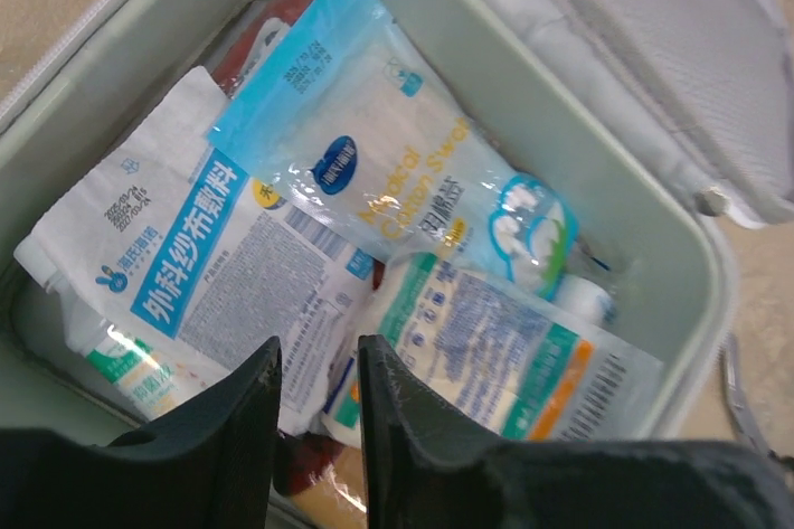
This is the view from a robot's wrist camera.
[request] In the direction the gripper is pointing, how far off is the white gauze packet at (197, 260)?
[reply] 3.5 cm
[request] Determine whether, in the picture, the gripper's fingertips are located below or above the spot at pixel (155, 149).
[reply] below
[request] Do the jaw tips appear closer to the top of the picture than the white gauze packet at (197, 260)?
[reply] no
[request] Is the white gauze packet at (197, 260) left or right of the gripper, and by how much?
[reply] left: 4.8 cm
